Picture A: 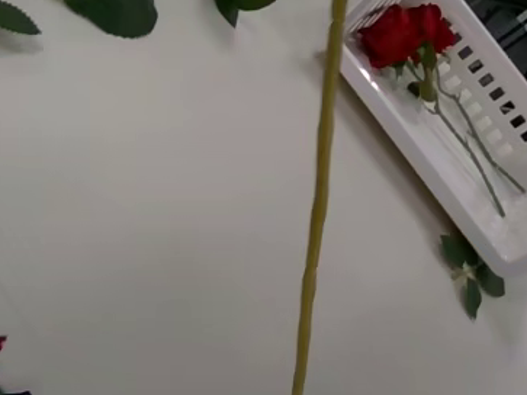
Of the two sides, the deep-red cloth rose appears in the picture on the right.
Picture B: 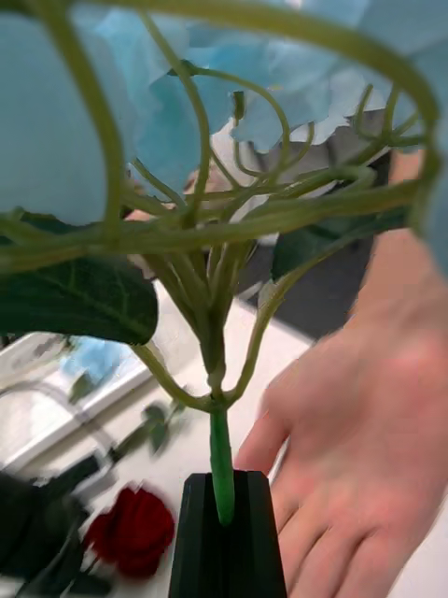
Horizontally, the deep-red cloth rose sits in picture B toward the left.
